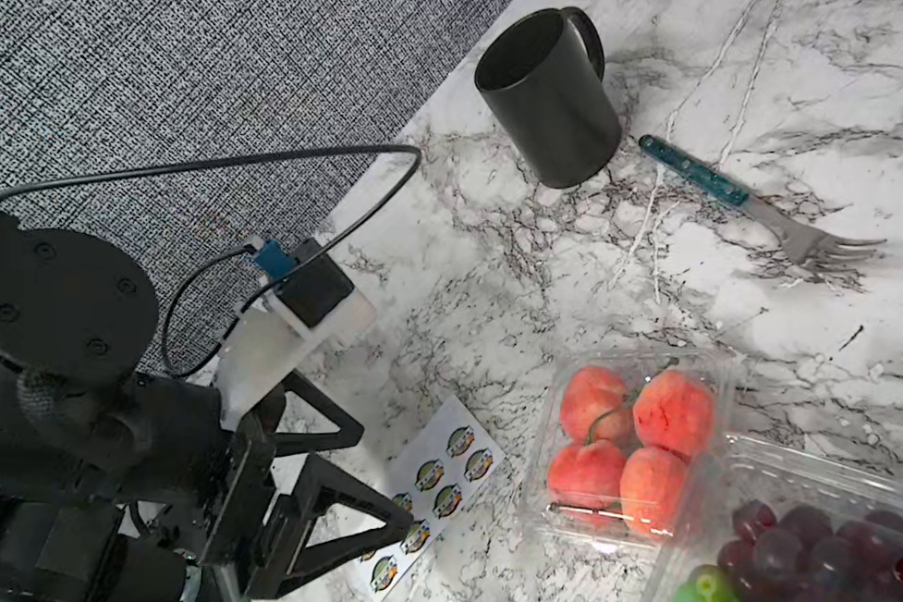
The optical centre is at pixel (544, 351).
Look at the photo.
### Determine the 3D coordinates of the black cup in the camera frame, defined as x right, y down, z forward, and express them in mm.
[5, -169, 435]

